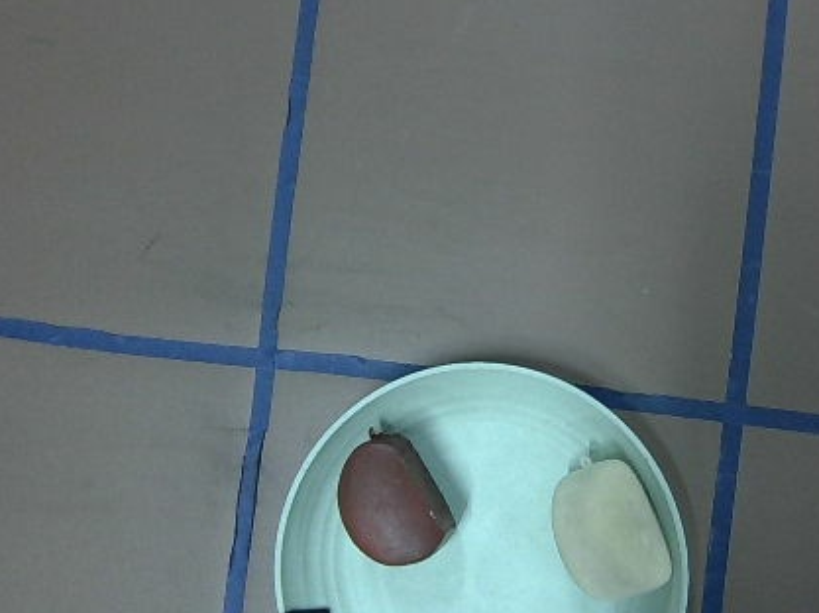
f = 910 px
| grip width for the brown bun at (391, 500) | 1.8 inches |
